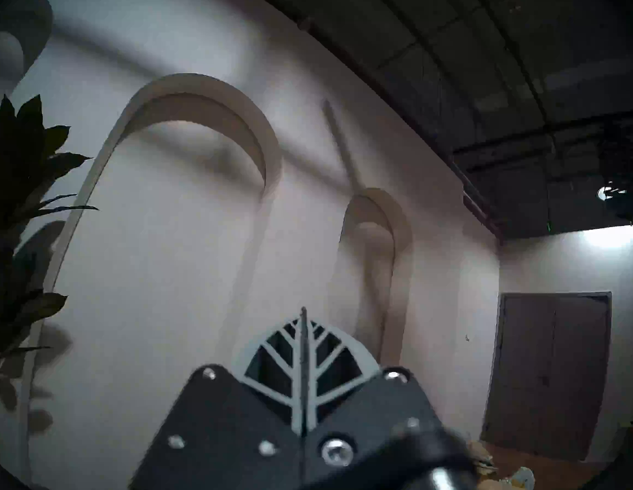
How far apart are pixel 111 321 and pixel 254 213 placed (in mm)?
895

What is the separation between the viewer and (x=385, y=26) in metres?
2.601

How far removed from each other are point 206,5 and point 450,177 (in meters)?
2.628

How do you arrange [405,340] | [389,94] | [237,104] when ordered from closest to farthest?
1. [237,104]
2. [405,340]
3. [389,94]

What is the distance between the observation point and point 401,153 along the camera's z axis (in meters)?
2.226

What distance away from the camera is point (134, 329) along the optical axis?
109.7 centimetres

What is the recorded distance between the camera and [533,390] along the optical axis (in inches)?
117.74

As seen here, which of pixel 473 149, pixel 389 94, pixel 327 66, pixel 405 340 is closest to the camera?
pixel 327 66

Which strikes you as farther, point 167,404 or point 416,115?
point 416,115

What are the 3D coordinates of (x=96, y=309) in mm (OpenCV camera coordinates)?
(-952, 278, 1010)

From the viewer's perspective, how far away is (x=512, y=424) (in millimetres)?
3010

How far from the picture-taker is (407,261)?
2187 mm

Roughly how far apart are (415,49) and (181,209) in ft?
10.892

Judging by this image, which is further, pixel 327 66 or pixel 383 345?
pixel 383 345

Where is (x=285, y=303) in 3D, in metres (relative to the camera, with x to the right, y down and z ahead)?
(-0.160, 0.308, 1.380)

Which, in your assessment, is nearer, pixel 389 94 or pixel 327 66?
pixel 327 66

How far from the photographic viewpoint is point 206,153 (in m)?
1.386

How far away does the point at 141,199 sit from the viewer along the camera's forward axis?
1172mm

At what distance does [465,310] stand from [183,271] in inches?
125.99

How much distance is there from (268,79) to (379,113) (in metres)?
1.017

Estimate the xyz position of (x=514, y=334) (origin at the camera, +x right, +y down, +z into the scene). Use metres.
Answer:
(2.858, 1.277, 3.504)

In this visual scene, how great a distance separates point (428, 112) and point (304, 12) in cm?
285.1

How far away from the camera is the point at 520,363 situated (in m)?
3.284
